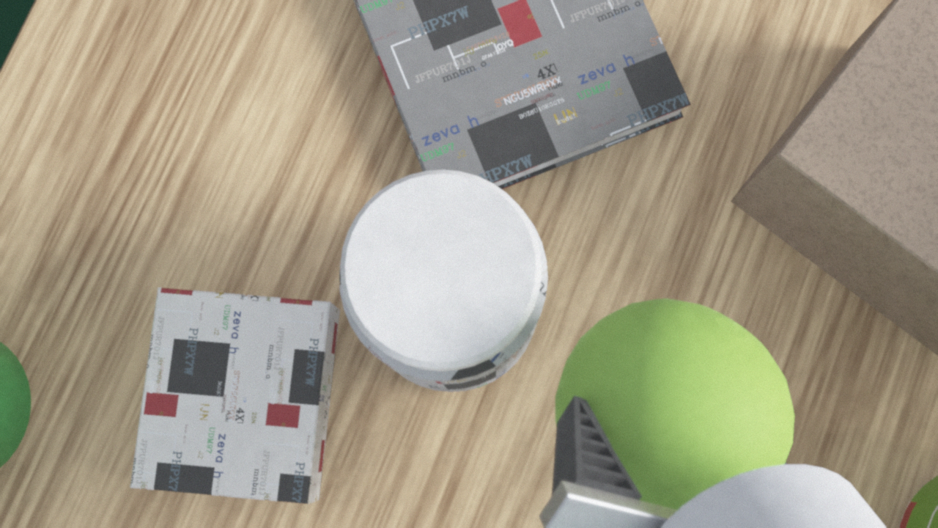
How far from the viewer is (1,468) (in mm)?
450

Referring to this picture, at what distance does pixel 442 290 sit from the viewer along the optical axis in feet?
1.14

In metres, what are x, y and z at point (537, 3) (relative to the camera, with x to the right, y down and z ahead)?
(0.031, -0.117, 0.461)

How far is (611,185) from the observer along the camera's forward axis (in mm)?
466

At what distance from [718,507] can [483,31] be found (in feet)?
0.87

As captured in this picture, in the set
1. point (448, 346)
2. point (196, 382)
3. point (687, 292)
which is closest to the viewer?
point (448, 346)

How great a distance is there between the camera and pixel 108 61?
18.94 inches

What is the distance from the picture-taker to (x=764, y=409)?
30.4 centimetres

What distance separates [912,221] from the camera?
381mm

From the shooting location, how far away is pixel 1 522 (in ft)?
1.47

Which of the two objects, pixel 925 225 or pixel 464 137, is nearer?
pixel 925 225

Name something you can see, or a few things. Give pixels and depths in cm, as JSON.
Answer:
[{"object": "jar", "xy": [443, 279], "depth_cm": 34.9}]

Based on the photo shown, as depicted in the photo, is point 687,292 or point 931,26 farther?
point 687,292

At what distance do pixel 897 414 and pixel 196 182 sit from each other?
0.33m

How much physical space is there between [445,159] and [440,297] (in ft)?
0.38

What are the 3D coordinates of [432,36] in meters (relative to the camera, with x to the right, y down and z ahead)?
(-0.016, -0.102, 0.460)

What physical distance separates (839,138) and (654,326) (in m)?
0.13

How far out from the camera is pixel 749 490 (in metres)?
0.26
